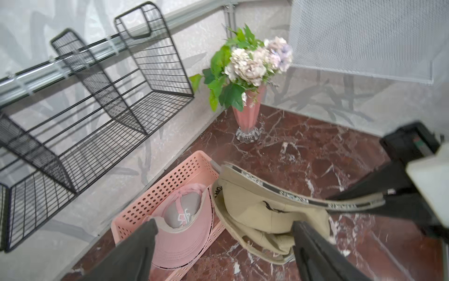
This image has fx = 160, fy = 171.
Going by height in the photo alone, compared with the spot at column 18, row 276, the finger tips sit higher.
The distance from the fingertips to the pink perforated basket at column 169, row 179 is 42.3 cm.
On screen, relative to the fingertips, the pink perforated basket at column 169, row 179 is higher.
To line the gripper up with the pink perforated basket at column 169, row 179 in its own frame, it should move 16.4 cm left and 23.0 cm down.
